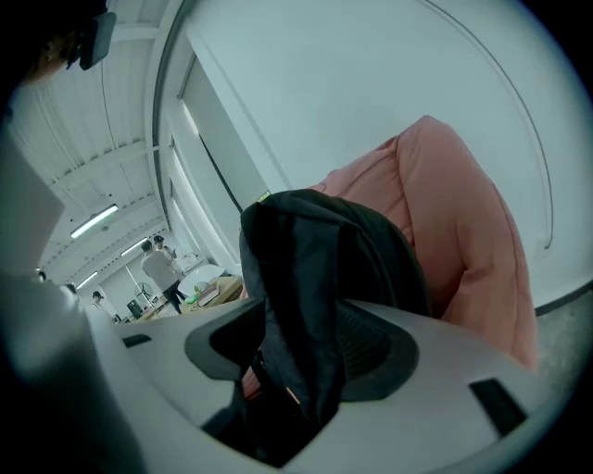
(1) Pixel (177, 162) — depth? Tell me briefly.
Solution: From the viewpoint of this photo, pixel (177, 162) is 166.5 centimetres away.
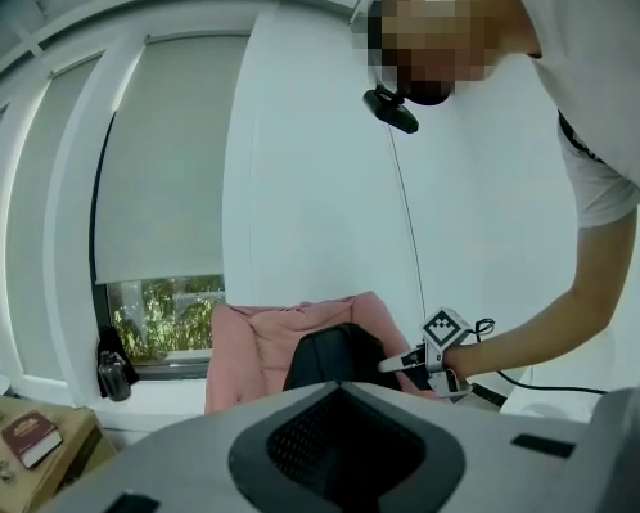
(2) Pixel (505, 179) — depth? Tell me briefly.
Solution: From the viewpoint of this photo, pixel (505, 179) is 93.6 centimetres away.
